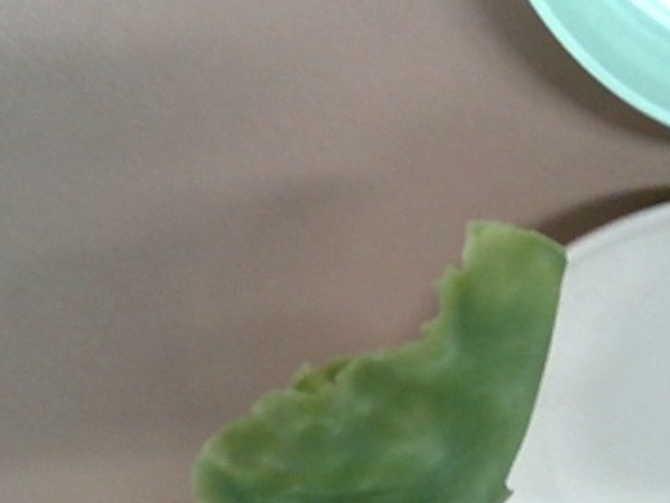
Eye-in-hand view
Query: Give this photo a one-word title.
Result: Greenery
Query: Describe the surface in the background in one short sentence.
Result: It is a plain, smooth-looking, brownish-grey surface.
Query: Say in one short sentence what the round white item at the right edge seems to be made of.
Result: It seems to be made of smooth plastic or ceramic.
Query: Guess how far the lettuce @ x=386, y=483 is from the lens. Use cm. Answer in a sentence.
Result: The camera is 11.1 cm from the lettuce @ x=386, y=483.
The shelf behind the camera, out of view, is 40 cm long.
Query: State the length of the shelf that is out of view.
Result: 40 cm
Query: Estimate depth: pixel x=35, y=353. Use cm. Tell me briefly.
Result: 27.4 cm.
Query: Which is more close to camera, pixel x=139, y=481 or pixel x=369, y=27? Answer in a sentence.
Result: The closer one is pixel x=369, y=27.
